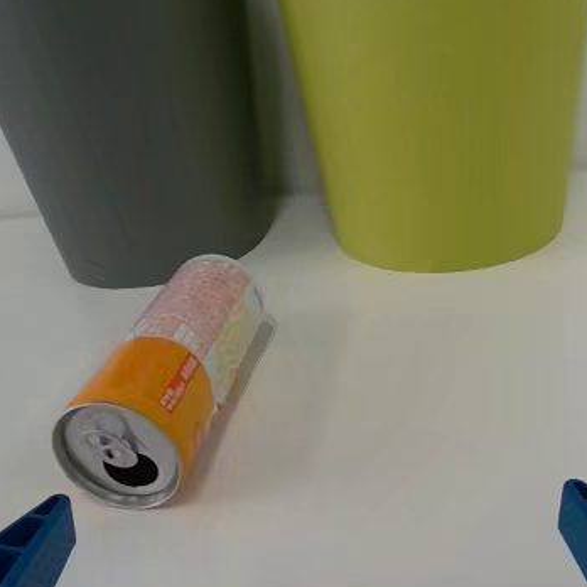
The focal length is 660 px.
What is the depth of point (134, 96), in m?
0.385
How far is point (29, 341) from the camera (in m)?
0.405
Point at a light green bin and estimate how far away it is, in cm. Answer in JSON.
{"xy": [437, 29], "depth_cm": 32.8}
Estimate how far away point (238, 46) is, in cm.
42.2
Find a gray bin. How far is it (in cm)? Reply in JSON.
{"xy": [118, 95], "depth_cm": 38.2}
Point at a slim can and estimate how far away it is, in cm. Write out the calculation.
Pixel: (167, 376)
Opposite edges: (117, 347), (218, 415)
Apparent size = √((218 − 117)² + (415 − 347)²) = 122 px
Actual size ≈ 5.2 cm
Distance = focal length × actual size / apparent size = 660 × 5.2 / 122 = 28.1 cm
